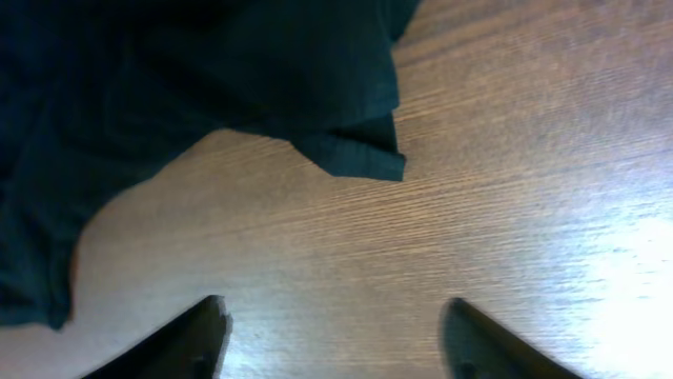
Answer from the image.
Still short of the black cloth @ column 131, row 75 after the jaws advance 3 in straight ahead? yes
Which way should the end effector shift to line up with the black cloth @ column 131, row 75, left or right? left
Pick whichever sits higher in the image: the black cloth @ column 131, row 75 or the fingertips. the black cloth @ column 131, row 75
